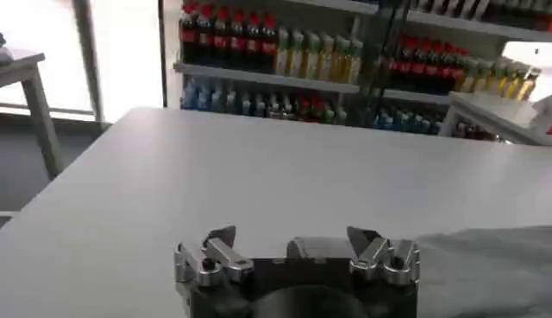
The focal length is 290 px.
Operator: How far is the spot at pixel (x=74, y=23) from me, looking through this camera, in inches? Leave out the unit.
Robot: 67.4
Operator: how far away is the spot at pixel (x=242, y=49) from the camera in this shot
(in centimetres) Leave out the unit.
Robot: 128.9
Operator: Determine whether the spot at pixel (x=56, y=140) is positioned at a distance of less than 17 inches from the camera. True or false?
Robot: false
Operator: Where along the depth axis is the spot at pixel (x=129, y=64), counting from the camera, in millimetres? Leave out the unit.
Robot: 1833
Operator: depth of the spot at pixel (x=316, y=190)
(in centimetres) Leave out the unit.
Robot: 44.1
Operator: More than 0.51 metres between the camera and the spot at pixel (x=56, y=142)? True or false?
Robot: true
